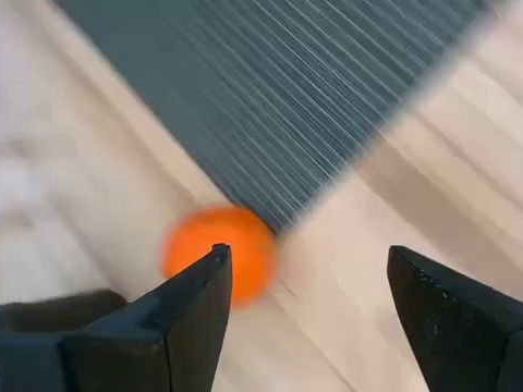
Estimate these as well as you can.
which way to nudge the arm for the orange at (252, 253), left or right
Answer:
left
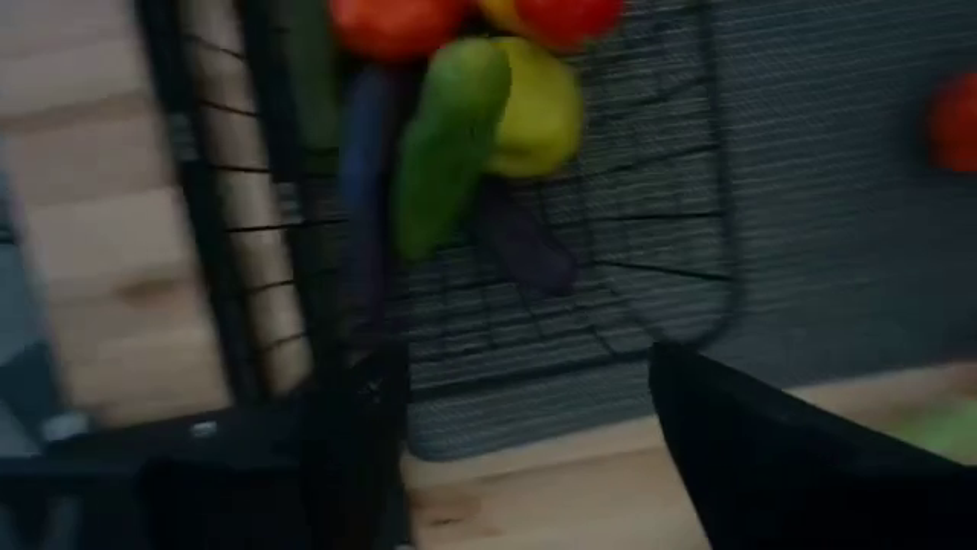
which way to nudge the arm for the green cucumber at (443, 145), left or right
Answer:
left
